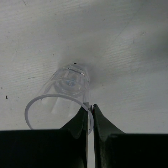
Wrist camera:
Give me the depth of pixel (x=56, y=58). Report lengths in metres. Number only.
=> 0.175
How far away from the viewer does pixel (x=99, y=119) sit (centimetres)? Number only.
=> 10.2
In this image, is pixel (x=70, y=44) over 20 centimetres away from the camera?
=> no
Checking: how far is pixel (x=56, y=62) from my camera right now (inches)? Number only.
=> 7.0
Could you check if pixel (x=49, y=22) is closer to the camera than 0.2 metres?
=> yes
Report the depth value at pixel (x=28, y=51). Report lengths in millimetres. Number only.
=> 174
